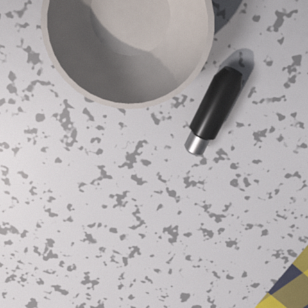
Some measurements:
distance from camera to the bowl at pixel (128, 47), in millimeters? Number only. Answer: 263
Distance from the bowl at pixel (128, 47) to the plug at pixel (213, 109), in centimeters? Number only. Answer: 5.8
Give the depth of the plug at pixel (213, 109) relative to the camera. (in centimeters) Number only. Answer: 26.7
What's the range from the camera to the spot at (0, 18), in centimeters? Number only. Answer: 26.0
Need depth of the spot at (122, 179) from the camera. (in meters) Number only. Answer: 0.307
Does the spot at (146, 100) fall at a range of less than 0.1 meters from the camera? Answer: No.
